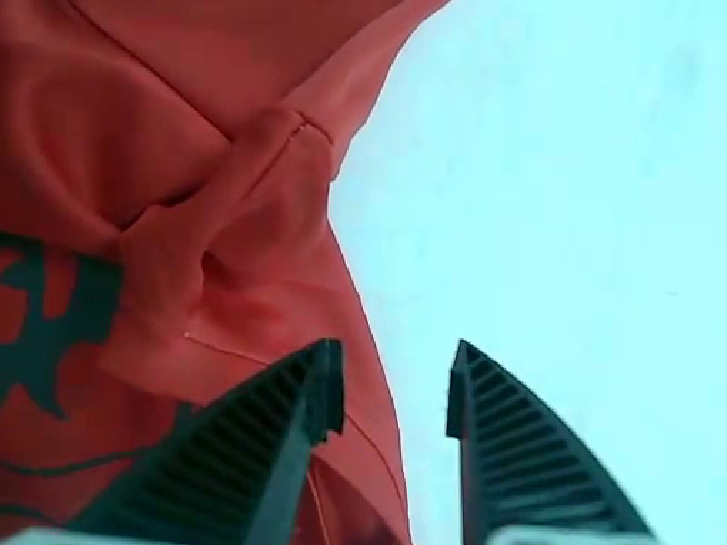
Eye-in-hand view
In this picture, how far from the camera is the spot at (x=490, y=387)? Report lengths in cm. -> 11.4
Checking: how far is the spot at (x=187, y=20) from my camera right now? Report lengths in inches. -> 6.7
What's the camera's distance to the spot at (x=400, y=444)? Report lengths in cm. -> 19.4
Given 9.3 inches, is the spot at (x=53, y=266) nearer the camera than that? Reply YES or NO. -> YES
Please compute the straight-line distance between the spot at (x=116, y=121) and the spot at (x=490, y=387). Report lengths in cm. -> 11.6
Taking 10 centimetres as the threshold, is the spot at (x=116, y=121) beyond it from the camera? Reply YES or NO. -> YES
